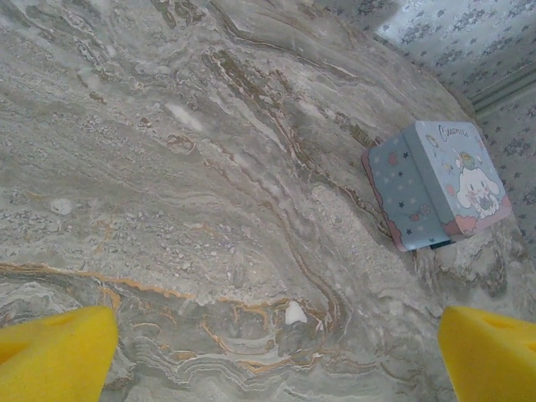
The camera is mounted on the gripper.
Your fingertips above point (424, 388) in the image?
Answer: Yes.
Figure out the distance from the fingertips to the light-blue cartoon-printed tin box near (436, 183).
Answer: About 11.3in.
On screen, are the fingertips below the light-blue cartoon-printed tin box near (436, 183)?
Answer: Yes.
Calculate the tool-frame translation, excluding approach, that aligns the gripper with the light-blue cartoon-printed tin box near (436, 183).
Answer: 6.3in to the right, then 2.0in down.
